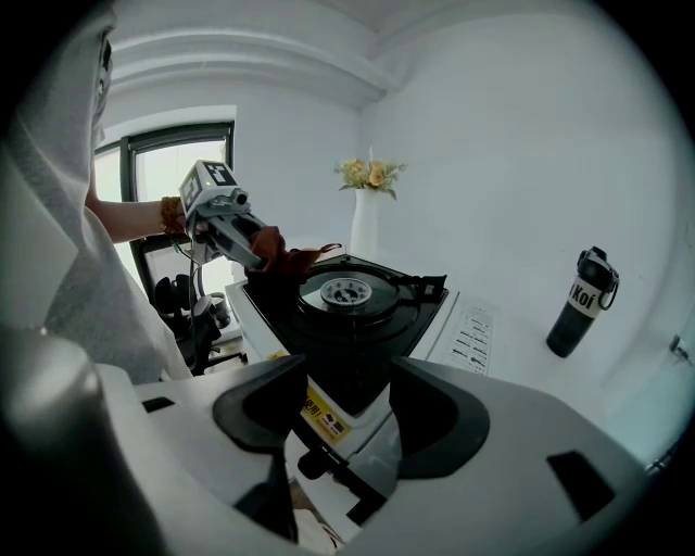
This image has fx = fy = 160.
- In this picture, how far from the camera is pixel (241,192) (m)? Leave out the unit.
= 0.223
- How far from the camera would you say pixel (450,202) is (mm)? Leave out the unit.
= 817
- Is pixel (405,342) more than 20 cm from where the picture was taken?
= No
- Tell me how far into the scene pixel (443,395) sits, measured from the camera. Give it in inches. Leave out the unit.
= 1.8
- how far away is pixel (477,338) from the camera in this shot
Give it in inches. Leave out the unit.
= 5.3
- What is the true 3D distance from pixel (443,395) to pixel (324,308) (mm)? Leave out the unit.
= 144
